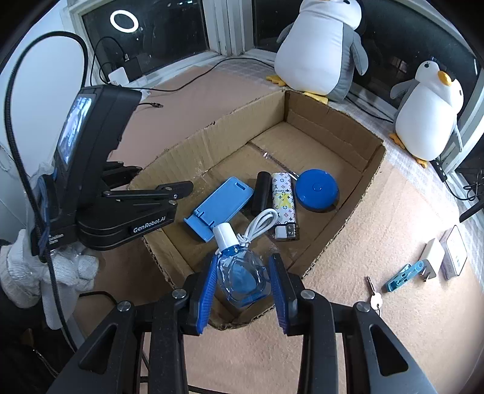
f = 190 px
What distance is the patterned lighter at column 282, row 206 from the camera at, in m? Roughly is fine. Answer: The camera is 0.19 m from the patterned lighter at column 282, row 206.
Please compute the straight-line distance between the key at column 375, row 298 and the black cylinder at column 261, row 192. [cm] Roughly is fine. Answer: Somewhere around 18 cm.
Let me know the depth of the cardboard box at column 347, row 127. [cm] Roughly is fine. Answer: Roughly 20 cm from the viewpoint.
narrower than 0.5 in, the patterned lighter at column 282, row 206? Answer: No.
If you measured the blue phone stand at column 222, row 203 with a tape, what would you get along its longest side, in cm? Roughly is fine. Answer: I make the blue phone stand at column 222, row 203 about 8 cm.
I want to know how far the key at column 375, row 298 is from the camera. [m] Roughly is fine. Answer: 0.15 m from the camera.
